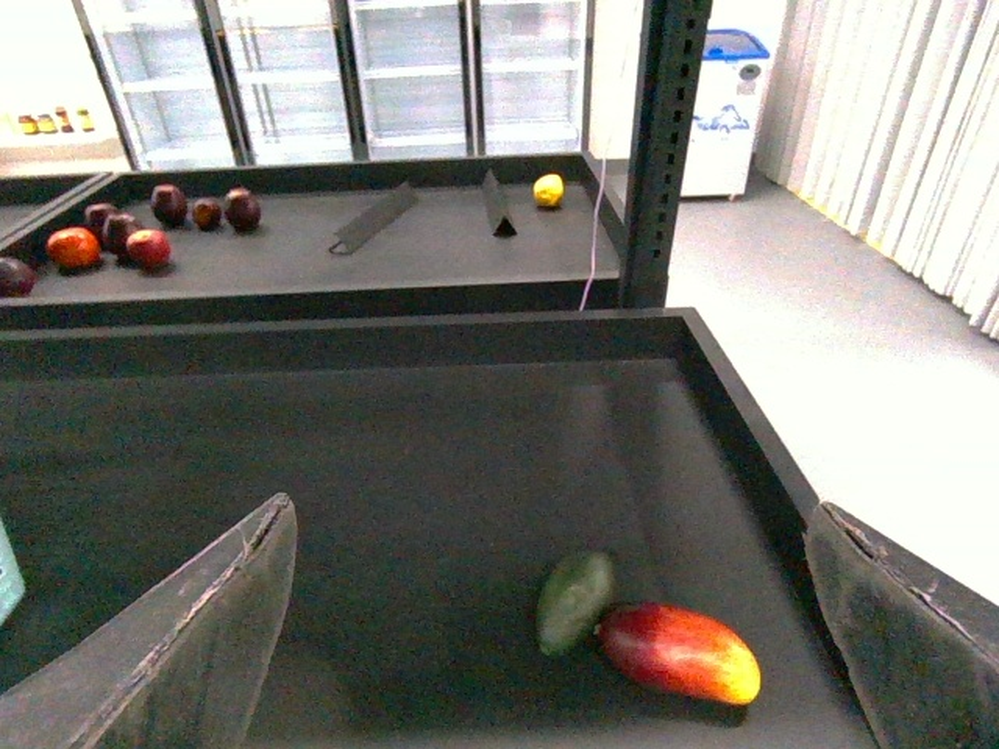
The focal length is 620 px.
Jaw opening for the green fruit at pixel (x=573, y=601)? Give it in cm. 5.2 centimetres.
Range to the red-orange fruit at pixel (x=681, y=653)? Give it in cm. 45.5 centimetres.
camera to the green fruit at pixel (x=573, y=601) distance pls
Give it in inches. 19.5 inches.
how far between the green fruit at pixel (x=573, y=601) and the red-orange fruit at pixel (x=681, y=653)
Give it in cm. 8.8 centimetres.
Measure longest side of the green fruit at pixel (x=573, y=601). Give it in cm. 9.6 centimetres.
